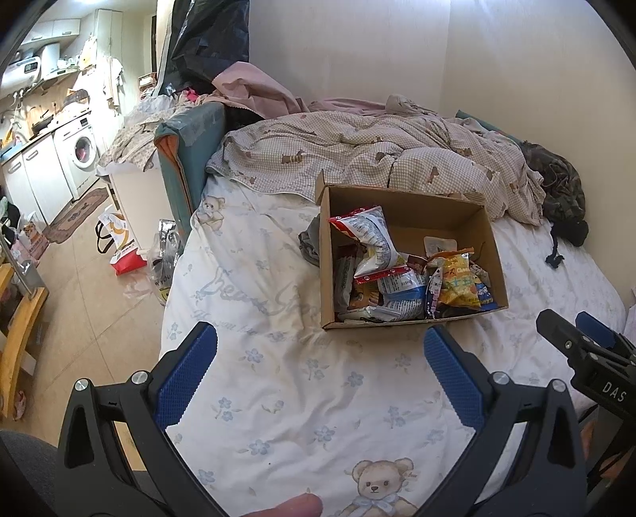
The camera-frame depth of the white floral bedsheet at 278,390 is 11 inches.
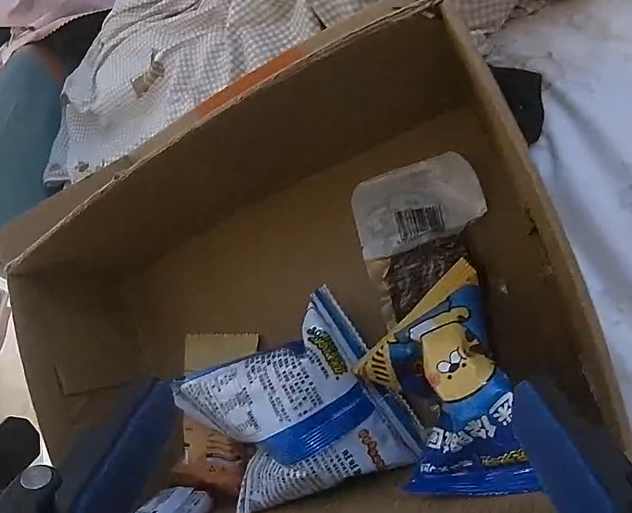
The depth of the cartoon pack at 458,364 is 7 inches.
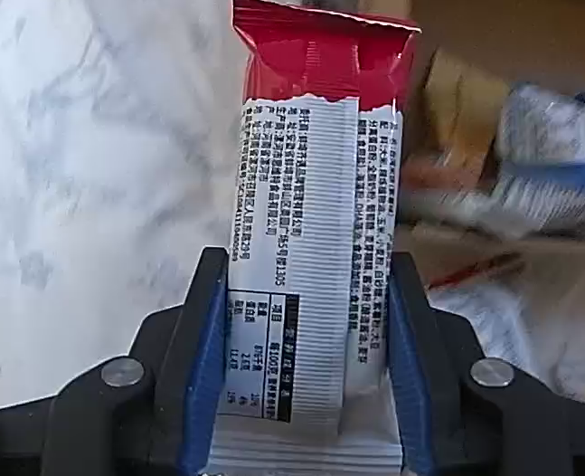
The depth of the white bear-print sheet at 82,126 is 13 inches.
